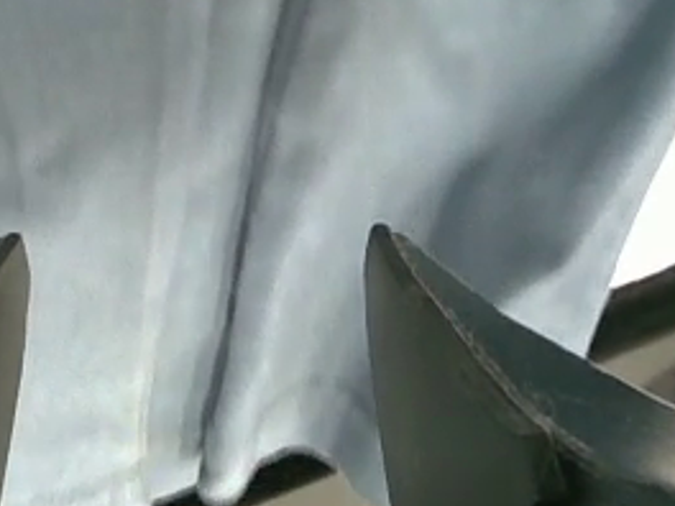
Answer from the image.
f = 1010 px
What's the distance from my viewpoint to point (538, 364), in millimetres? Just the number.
99
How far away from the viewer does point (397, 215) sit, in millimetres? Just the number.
212
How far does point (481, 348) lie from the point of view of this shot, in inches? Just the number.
4.0
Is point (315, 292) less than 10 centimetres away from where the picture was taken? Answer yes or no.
no
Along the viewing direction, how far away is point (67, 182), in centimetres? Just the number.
16.1
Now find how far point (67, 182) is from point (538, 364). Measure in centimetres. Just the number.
9.1
